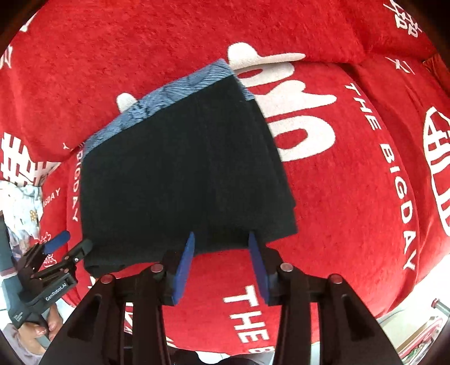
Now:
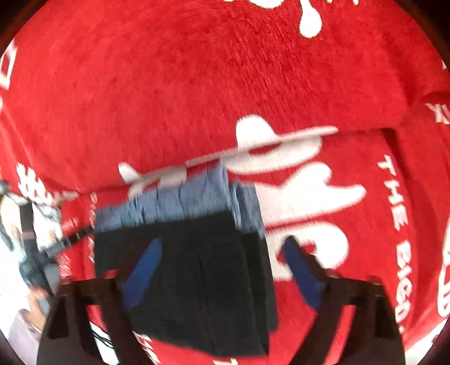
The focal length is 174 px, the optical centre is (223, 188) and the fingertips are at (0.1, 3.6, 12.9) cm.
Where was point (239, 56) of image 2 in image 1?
[232, 4]
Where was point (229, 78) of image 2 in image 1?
[224, 17]
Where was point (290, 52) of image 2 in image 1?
[266, 4]
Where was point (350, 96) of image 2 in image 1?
[312, 34]
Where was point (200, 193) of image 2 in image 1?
[206, 73]
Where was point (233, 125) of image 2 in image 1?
[226, 49]
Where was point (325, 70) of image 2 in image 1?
[291, 16]
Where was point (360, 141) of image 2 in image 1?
[326, 70]
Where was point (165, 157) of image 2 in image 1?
[166, 78]
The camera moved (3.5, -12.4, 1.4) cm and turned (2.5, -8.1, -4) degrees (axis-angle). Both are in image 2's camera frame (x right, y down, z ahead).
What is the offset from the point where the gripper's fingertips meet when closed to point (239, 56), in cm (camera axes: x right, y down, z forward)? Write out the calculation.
Same point in image 1: (232, 4)
Lens distortion: too large to triangulate
Depth by eye: about 12.4 cm
Right of the camera: about 1.5 cm
Down from the camera: about -12.1 cm
Offset = (right, down, depth) - fingertips = (1.5, -12.1, 12.4) - (0.1, 3.6, 12.9) = (1.4, -15.7, -0.5) cm
Would closing now pinch that exact spot? no
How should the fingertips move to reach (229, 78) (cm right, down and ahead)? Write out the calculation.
Same point in image 1: (224, 17)
Lens distortion: too large to triangulate
Depth by eye: about 14.4 cm
Right of the camera: about 0.6 cm
Down from the camera: about -10.7 cm
Offset = (right, down, depth) - fingertips = (0.6, -10.7, 14.4) - (0.1, 3.6, 12.9) = (0.5, -14.3, 1.5) cm
Would closing now pinch that exact spot? no
